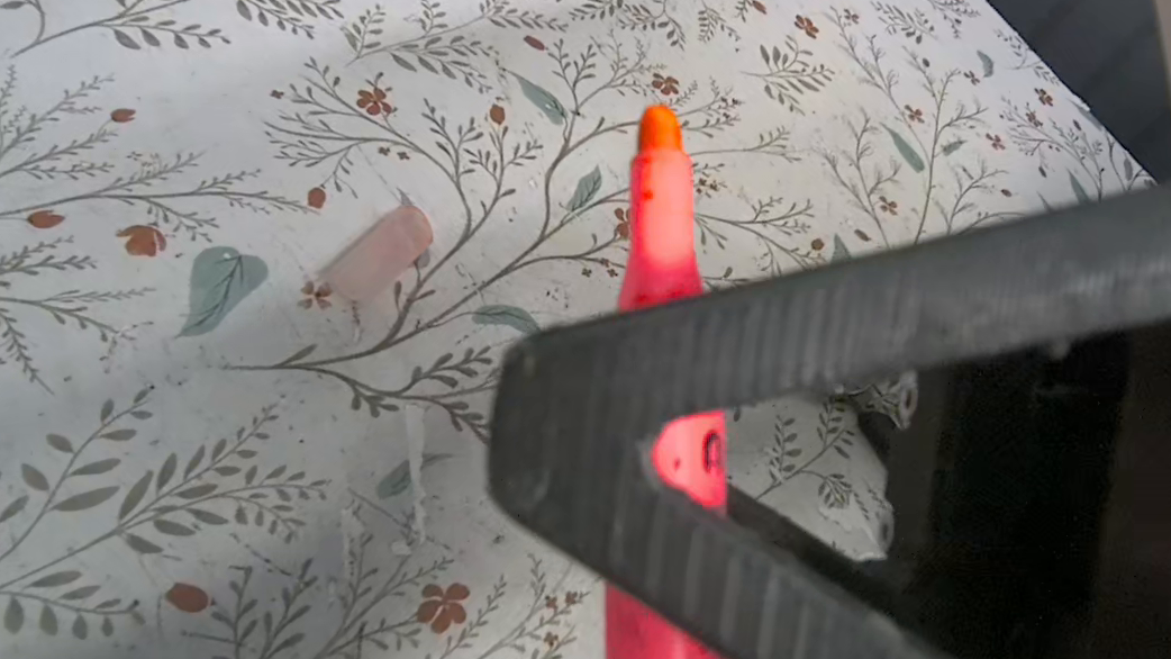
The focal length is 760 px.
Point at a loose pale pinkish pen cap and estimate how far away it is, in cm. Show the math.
Pixel: (381, 253)
Endpoints: (336, 295), (426, 216)
Size in pixels = √((426 − 336)² + (295 − 216)²) = 120 px
Physical size ≈ 3.9 cm
Depth = focal length × physical size ÷ size in pixels = 760 × 3.9 ÷ 120 = 24.7 cm
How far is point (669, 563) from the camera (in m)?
0.064
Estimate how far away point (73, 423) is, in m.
0.196
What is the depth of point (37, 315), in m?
0.205
